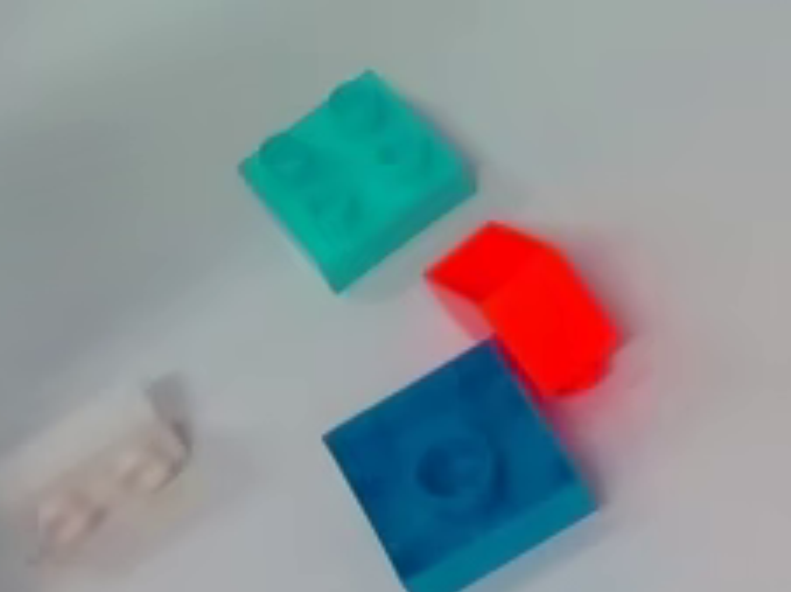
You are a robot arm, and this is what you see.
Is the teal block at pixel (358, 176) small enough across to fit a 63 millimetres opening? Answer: yes
